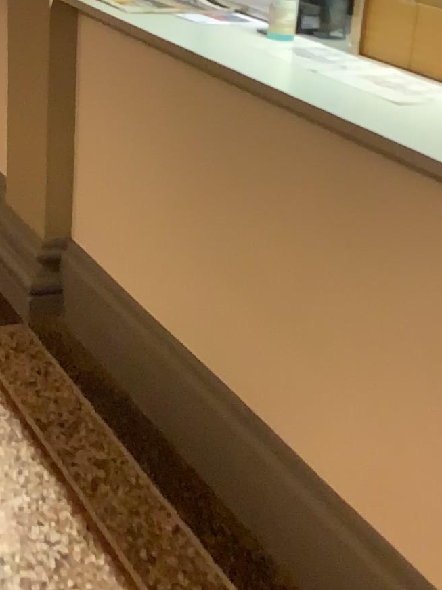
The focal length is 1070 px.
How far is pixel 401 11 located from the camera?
2254 millimetres

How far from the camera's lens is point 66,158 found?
10.5 feet

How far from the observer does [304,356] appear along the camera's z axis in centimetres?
220

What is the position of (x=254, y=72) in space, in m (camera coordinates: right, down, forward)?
(0.07, -0.46, 2.20)

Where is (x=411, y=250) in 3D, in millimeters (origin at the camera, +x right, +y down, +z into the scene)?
(329, -77, 1840)

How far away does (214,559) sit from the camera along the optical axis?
231cm

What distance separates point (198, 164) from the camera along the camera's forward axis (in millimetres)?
2511

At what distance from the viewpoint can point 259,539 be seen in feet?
7.69

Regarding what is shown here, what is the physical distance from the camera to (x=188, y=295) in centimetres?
266

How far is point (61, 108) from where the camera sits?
3.16 meters

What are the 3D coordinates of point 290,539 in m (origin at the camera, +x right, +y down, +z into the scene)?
(0.14, 0.50, 2.24)

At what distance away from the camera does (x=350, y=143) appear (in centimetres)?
192
